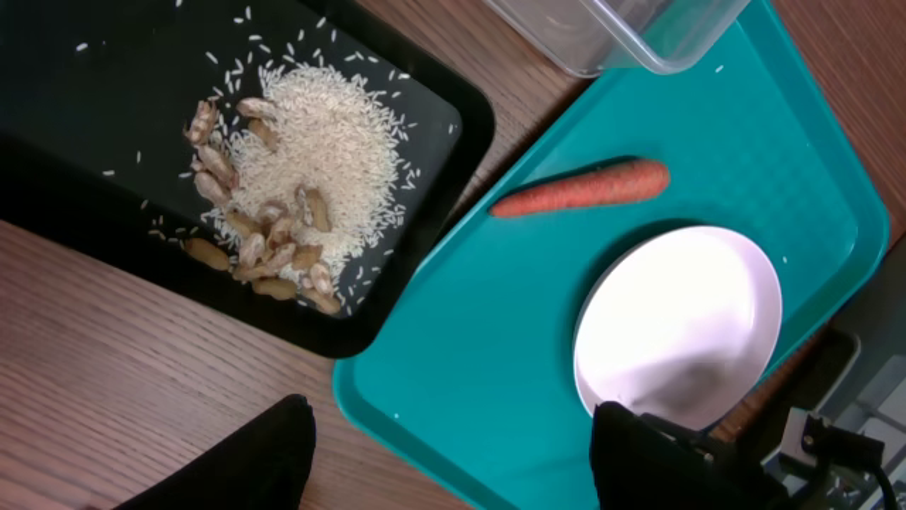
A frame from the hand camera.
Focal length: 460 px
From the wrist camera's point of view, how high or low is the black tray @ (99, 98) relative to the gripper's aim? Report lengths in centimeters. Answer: 3.9 cm up
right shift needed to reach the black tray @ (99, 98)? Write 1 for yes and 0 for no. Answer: 0
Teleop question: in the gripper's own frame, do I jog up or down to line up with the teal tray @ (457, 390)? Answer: down
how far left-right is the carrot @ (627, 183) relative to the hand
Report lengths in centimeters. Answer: 11.7 cm to the right
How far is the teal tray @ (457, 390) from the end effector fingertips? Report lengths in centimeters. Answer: 26.9 cm
